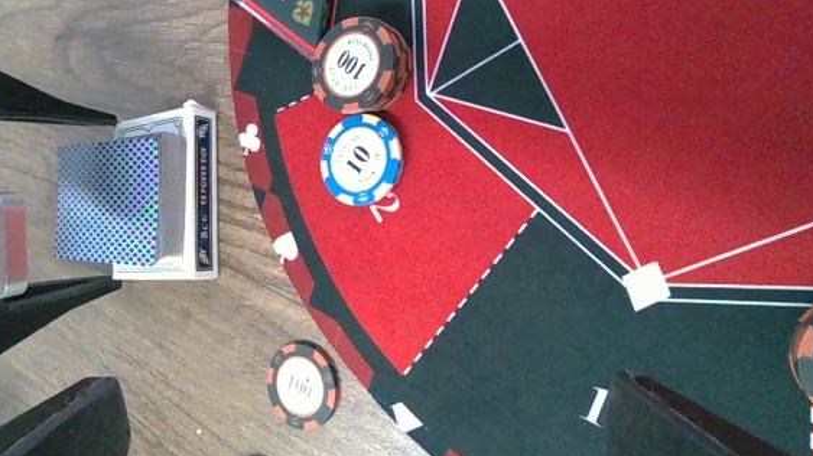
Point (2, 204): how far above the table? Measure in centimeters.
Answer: Measured up from the table, point (2, 204) is at 10.7 cm.
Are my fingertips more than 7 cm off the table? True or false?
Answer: true
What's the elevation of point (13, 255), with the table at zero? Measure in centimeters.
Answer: Relative to the table, the height of point (13, 255) is 10.1 cm.
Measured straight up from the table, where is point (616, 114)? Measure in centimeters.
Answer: Measured up from the table, point (616, 114) is at 0.0 cm.
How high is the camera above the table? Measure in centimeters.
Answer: The camera is 21.8 cm above the table.
